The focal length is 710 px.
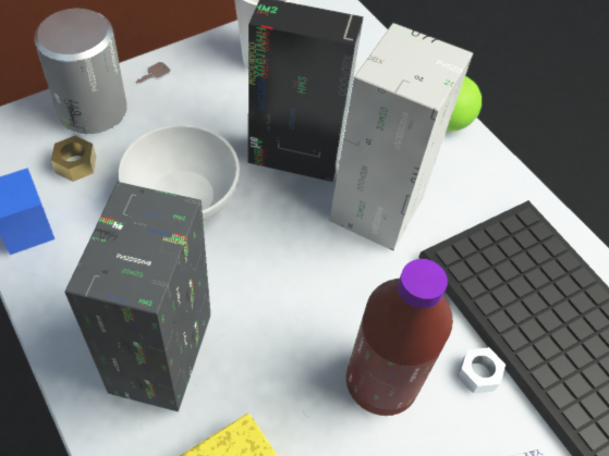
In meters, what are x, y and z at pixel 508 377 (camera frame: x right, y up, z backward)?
(0.173, -0.127, -0.616)

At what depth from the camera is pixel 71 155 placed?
716 mm

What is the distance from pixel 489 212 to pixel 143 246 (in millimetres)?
384

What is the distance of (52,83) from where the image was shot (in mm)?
681

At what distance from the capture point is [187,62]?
31.79 inches

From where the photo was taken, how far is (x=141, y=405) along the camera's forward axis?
578mm

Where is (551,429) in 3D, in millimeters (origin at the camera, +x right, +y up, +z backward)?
(200, -163, -590)

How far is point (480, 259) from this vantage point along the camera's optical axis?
2.171 feet

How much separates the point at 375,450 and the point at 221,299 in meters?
0.185

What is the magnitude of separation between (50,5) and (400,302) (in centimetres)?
68.1

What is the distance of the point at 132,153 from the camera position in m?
0.676

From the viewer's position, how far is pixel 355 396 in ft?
1.925

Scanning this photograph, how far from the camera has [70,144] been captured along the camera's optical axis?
2.310 ft

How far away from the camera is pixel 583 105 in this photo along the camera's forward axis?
5.700 feet

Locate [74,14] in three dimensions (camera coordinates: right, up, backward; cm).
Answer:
(-22.3, 20.7, -67.8)
